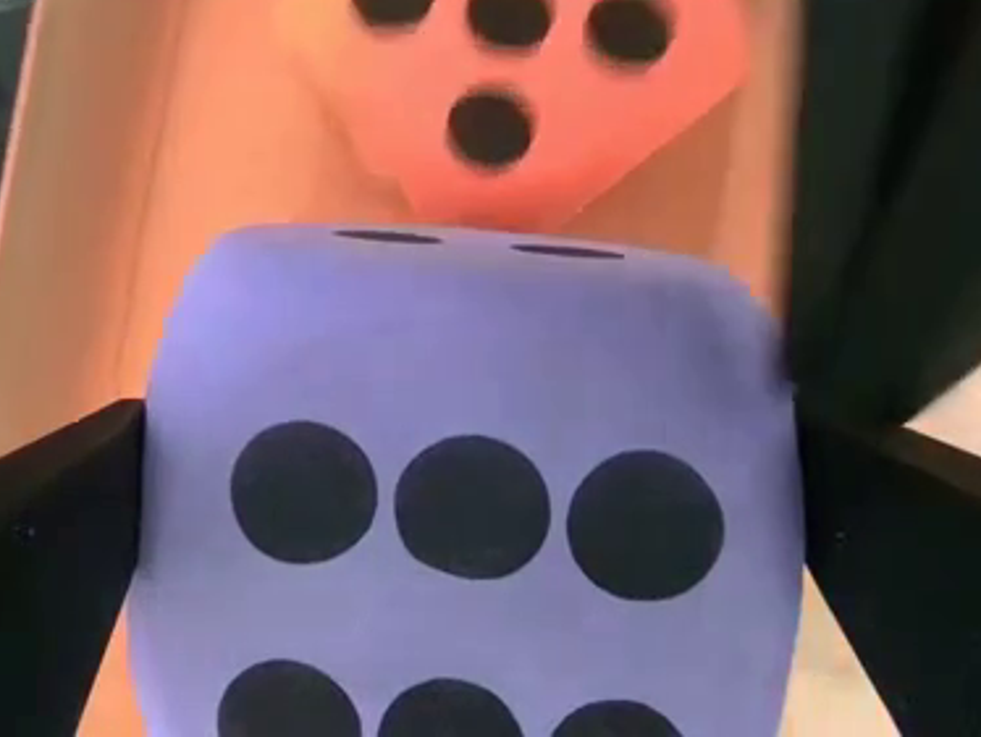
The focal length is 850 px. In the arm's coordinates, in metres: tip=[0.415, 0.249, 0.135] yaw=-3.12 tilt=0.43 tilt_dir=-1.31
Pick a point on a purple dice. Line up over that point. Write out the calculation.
Purple dice: at (473, 525)
Where the gripper would land: (457, 421)
Error right in the image: about 0.003 m
Error up in the image: about -0.008 m
Image right, in the arm's axes = (cos(yaw), sin(yaw)) = (cos(-3.12), sin(-3.12)) = (-1.000, -0.022)
Image up, in the arm's axes = (-sin(yaw), cos(yaw)) = (0.022, -1.000)
Move = error right * image right + error up * image up = 0.003 * (-1.000, -0.022) + (-0.008) * (0.022, -1.000) = (-0.003, 0.008) m
New position = tip + move = (0.415, 0.249) + (-0.003, 0.008) = (0.412, 0.257) m
Distance to move = sqrt((-0.003)^2 + 0.008^2) = 0.009 m
Already lined up (within 0.02 m)? 0.009 < 0.02, so yes
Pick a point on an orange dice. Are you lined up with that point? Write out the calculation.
Orange dice: at (515, 19)
Where the gripper would land: (457, 421)
Error right in the image: about 0.011 m
Error up in the image: about 0.071 m
Image right, in the arm's axes = (cos(yaw), sin(yaw)) = (cos(-3.12), sin(-3.12)) = (-1.000, -0.022)
Image up, in the arm's axes = (-sin(yaw), cos(yaw)) = (0.022, -1.000)
Move = error right * image right + error up * image up = 0.011 * (-1.000, -0.022) + 0.071 * (0.022, -1.000) = (-0.009, -0.071) m
New position = tip + move = (0.415, 0.249) + (-0.009, -0.071) = (0.406, 0.178) m
Distance to move = sqrt((-0.009)^2 + (-0.071)^2) = 0.072 m
Lined up (within 0.02 m)? 0.072 >= 0.02, so no
